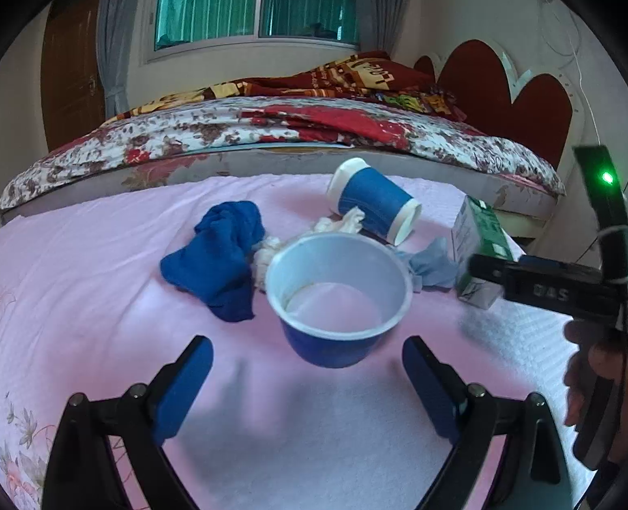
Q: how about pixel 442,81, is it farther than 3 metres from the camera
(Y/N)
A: N
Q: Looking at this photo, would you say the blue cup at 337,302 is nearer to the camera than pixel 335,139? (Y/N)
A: Y
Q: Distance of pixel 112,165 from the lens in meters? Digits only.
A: 0.331
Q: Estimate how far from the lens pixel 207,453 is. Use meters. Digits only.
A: 0.095
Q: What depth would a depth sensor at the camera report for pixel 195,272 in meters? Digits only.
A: 0.165
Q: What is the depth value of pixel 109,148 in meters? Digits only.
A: 0.326
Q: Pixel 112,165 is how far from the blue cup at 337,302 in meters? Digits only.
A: 0.470
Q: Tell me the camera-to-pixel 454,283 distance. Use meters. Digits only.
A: 0.208
